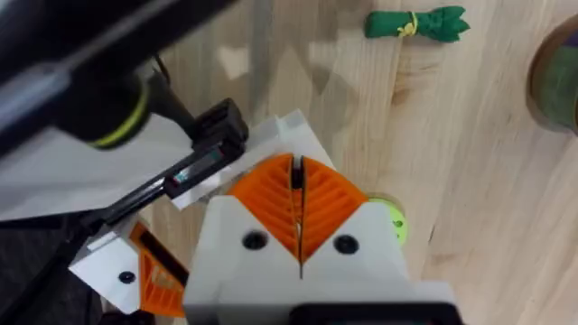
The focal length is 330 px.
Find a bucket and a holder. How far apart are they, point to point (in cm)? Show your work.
Bucket: pixel (555, 81), depth ≈ 33.2 cm
Holder: pixel (203, 154), depth ≈ 17.0 cm
Offset across the image ≈ 32.0 cm
Depth offset = 33.2 - 17.0 = 16.2 cm
Total distance = sqrt(offset across the image^2 + depth offset^2) = sqrt(32.0^2 + 16.2^2) = 35.9 cm
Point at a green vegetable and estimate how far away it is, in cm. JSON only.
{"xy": [417, 23], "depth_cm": 32.7}
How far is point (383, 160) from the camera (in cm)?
40.3
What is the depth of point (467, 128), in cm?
39.5
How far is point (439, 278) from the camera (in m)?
0.484
